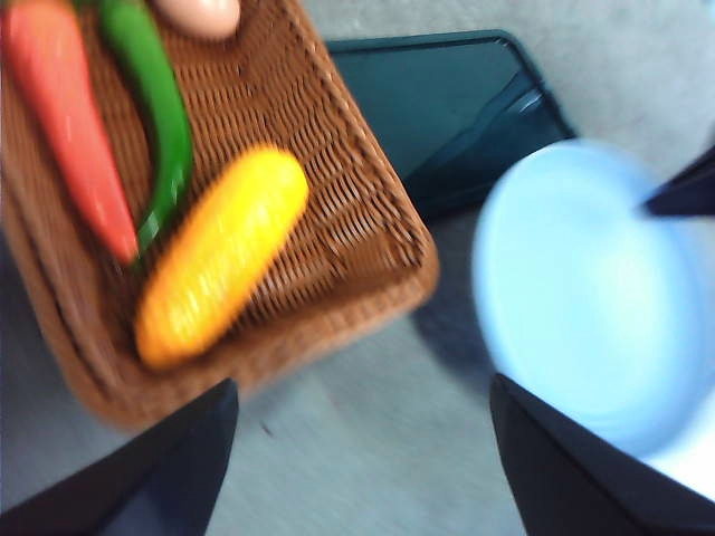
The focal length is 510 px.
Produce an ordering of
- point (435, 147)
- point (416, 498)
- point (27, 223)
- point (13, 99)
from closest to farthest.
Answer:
1. point (27, 223)
2. point (13, 99)
3. point (416, 498)
4. point (435, 147)

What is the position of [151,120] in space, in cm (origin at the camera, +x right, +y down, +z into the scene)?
(-12.3, -8.5, 29.2)

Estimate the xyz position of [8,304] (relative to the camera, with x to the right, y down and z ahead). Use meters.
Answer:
(-0.181, 0.018, 0.258)

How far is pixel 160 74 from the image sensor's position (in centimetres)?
29.2

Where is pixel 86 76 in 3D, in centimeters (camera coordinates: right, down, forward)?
(-15.0, -10.3, 27.4)

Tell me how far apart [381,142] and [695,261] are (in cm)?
24.3

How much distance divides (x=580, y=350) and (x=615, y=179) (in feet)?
0.41

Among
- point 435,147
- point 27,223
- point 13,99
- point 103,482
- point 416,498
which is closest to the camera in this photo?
point 103,482

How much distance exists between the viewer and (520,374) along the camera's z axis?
0.31m

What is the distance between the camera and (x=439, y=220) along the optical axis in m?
0.40

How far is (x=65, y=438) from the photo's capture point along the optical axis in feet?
0.81

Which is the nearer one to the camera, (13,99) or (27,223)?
(27,223)

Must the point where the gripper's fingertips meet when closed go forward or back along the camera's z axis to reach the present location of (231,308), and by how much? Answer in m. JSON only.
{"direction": "forward", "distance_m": 0.136}

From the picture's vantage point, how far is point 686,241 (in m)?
0.36

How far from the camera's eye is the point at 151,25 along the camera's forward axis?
30.3 centimetres

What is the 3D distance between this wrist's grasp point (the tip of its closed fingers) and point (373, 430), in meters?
0.20

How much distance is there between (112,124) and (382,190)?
0.540ft

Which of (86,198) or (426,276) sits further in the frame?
(426,276)

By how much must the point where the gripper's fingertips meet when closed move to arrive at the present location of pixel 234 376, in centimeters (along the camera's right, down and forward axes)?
(-5.9, 1.8, 10.1)

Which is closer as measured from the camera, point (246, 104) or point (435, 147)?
point (246, 104)

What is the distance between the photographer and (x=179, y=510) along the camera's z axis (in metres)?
0.09

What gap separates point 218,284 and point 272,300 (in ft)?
0.19

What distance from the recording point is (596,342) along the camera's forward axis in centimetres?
33.9

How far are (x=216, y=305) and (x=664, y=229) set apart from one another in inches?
12.28

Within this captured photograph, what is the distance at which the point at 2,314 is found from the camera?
0.836 ft

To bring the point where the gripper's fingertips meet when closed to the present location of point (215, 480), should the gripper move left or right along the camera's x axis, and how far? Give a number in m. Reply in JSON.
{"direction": "left", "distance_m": 0.033}

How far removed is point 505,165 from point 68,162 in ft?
1.11
